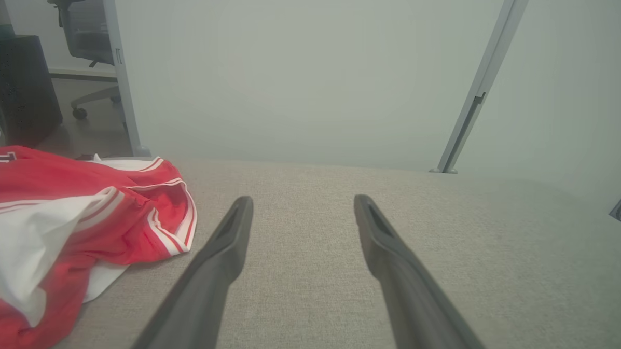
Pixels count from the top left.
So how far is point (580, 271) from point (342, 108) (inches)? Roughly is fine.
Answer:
approx. 24 in
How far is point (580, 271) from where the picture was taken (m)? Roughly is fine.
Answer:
approx. 0.31 m
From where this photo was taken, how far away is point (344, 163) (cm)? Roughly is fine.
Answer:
approx. 86 cm
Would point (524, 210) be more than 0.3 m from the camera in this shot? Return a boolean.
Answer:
true
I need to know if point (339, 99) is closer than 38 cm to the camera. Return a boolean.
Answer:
false
